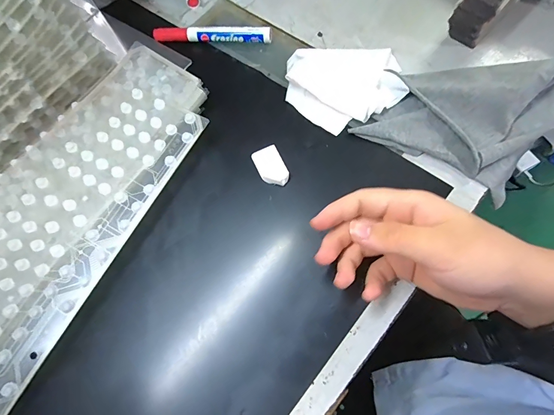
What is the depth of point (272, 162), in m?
0.33
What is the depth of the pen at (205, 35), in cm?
39.8
